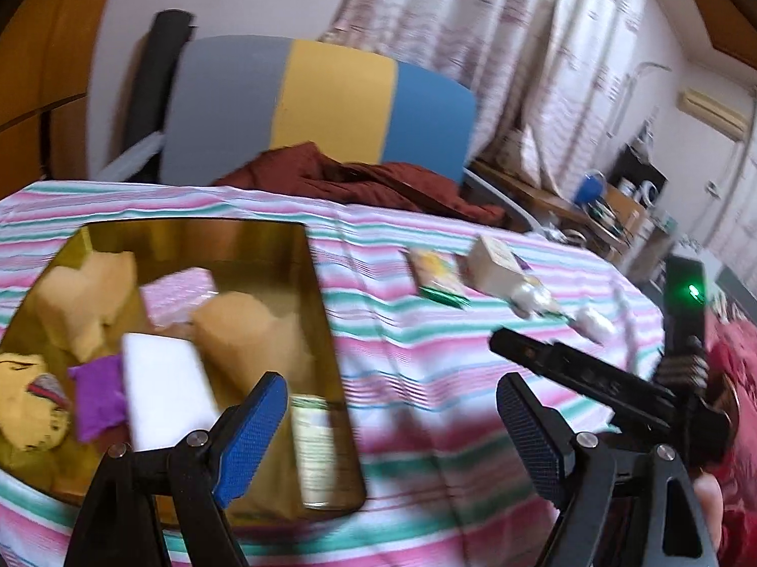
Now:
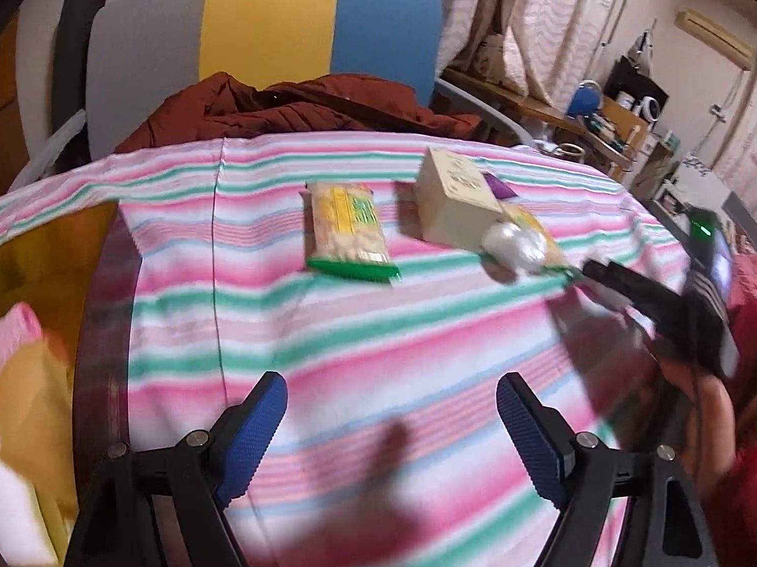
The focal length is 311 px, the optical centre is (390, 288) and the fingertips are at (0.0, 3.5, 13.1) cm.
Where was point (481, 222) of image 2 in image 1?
[512, 281]
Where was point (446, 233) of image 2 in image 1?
[491, 286]
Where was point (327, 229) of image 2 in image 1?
[430, 273]
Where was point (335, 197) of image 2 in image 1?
[429, 256]
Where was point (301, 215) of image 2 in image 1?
[404, 265]
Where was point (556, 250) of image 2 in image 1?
[556, 304]
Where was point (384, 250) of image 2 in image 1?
[461, 290]
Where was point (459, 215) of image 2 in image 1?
[500, 275]
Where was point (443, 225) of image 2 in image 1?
[490, 281]
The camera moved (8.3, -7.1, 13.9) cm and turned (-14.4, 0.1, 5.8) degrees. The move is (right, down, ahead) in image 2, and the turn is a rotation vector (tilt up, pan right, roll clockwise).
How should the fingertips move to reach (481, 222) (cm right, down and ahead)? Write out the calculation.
Same point in image 1: (512, 281)
Lens distortion: small
With the camera's turn undone = (512, 281) rotated by (14.4, -0.1, -5.8) degrees = (511, 188)
Shift in y = 188 − 222 = -34 px
Pixels from centre = 188 − 288 = -100 px
Depth = (focal length × move down − pixels from centre × move ahead) ÷ shift = (311 × (-7.1) − (-100) × 13.9) ÷ (-34) = (-2208.1 − (-1390)) ÷ (-34) = -818.1 ÷ (-34) = 24.1 cm
Right of the camera ≈ 7.4 cm
Down from the camera ≈ -5.3 cm
From the fingertips = (right, down, depth) − fingertips = (7.4, -5.3, 24.1) − (0.0, 3.5, 13.1) = (7.4, -8.8, 11.0) cm
Is that point where the fingertips would close? no
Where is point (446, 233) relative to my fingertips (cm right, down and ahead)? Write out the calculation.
Same point in image 1: (491, 286)
Lens distortion: too large to triangulate
Estimated depth ≈ 24.9 cm
Right of the camera ≈ 4.6 cm
Down from the camera ≈ -4.5 cm
From the fingertips = (right, down, depth) − fingertips = (4.6, -4.5, 24.9) − (0.0, 3.5, 13.1) = (4.6, -8.0, 11.8) cm
Is that point where the fingertips would close? no
